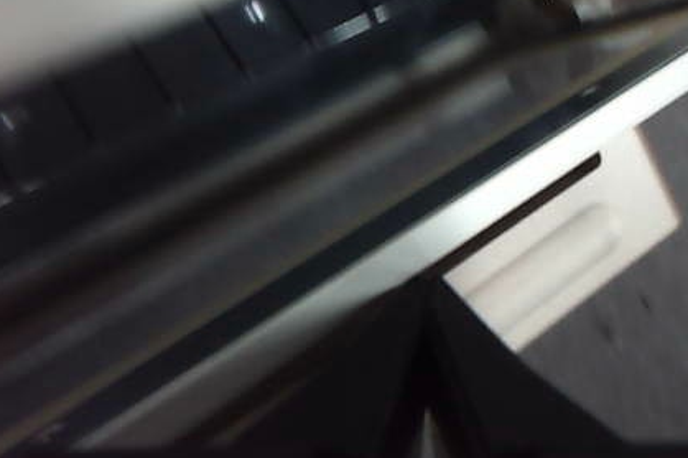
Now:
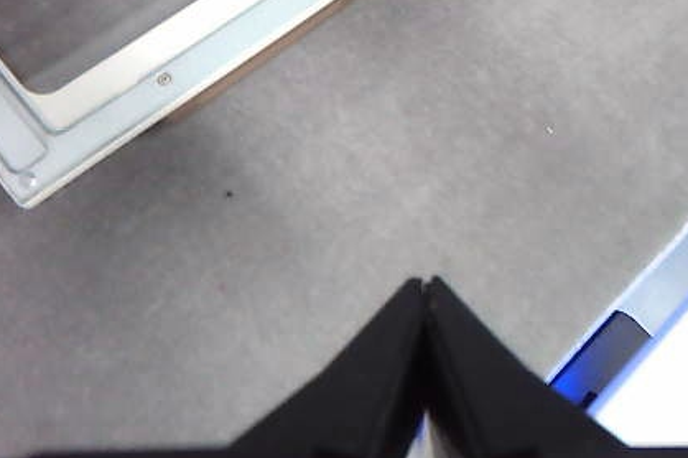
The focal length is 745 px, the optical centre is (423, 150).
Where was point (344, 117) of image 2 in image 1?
out of view
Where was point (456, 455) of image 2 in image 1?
on the gripper
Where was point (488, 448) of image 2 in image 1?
on the gripper
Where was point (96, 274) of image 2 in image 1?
out of view
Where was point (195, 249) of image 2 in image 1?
out of view
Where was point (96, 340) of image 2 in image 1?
out of view
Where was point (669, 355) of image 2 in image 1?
out of view
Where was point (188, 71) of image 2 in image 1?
out of view
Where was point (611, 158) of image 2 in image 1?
out of view
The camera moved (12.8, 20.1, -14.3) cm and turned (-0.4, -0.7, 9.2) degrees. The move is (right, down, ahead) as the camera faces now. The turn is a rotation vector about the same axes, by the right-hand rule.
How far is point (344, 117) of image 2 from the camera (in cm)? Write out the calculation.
Same point in image 1: out of view, so can't triangulate
Estimated depth ≈ 41.9 cm
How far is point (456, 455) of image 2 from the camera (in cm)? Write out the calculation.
Same point in image 1: it moves with the camera, so can't triangulate
Estimated depth ≈ 9.3 cm
